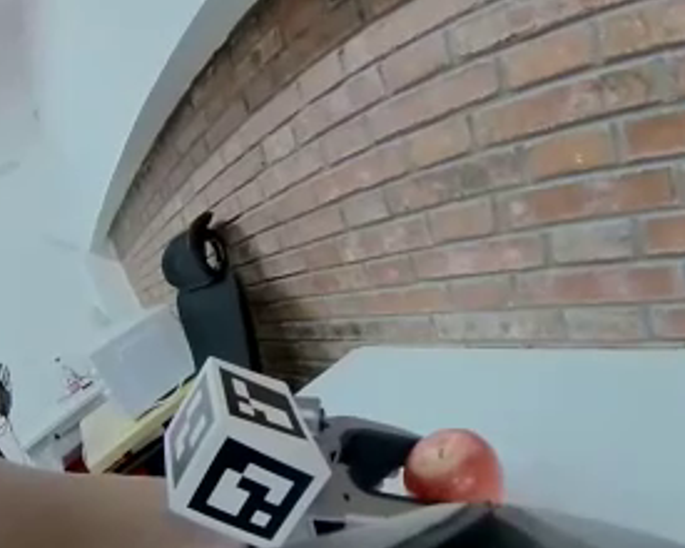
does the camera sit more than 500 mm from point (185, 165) yes
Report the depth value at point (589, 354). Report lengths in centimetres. 42.9 cm
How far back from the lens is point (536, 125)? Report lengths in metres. 0.401 m
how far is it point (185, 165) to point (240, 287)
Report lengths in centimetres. 47.2 cm
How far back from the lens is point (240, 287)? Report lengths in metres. 0.890 m
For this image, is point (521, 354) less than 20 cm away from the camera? no
